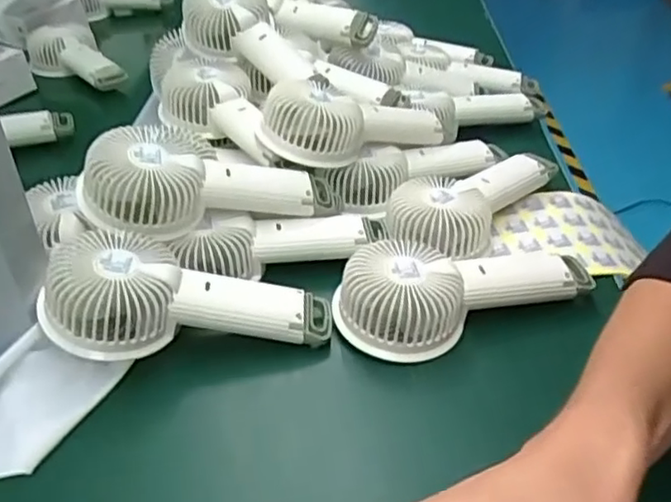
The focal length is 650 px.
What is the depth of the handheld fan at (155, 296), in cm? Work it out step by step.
Edges: (36, 301), (327, 303)
Physical span ~ 19.5 cm
Span in pixels = sqrt((327 - 36)**2 + (303 - 301)**2) = 291 px
Depth = focal length * physical span / span in pixels = 650 * 19.5 / 291 = 43.6 cm
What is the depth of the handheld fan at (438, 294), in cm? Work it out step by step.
Edges: (345, 266), (593, 289)
Physical span ~ 17.5 cm
Span in pixels = sqrt((593 - 345)**2 + (289 - 266)**2) = 249 px
Depth = focal length * physical span / span in pixels = 650 * 17.5 / 249 = 45.7 cm
